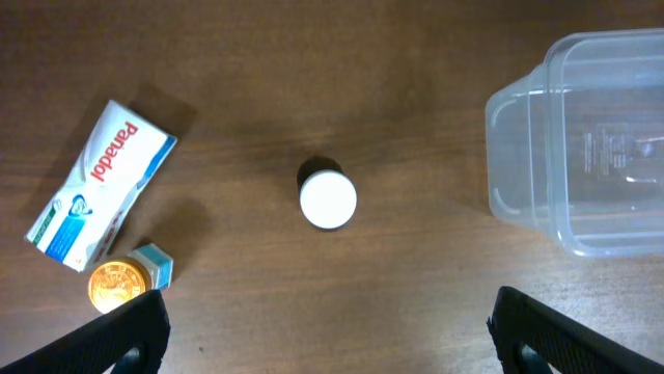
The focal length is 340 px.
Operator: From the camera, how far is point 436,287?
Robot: 29.5 cm
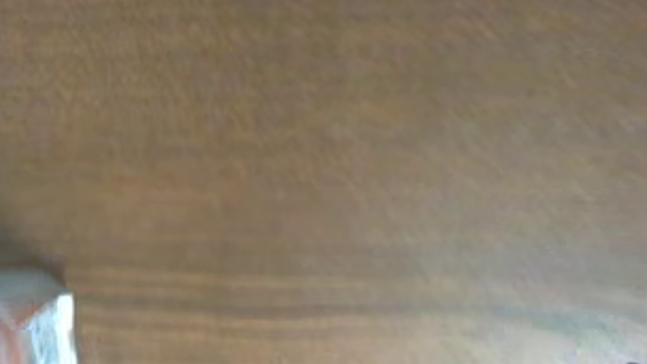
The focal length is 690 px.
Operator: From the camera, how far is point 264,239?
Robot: 32.4 cm
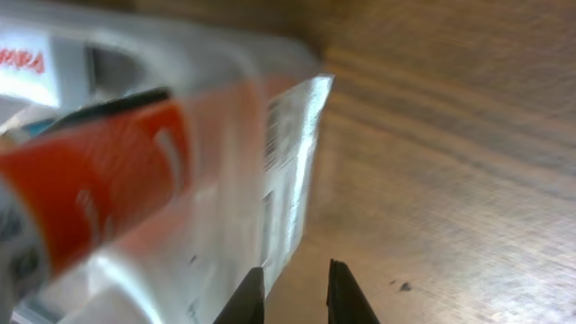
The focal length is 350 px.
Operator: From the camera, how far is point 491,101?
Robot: 13.5 cm
